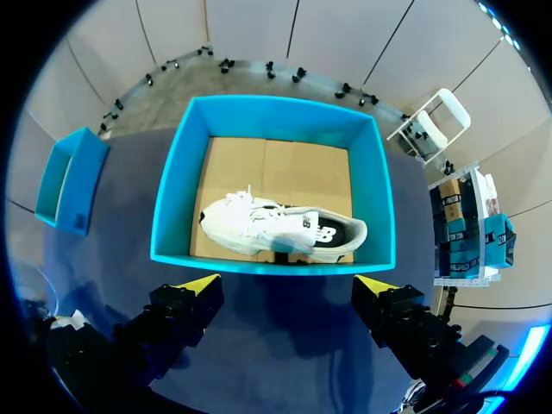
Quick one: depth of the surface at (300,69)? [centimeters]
144.5 centimeters
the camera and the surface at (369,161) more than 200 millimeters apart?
Yes
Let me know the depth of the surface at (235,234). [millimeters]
284 millimeters
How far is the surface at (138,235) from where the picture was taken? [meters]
0.324 meters
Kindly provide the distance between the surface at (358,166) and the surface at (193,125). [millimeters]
365 millimeters
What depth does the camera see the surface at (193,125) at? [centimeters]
29.1 centimeters
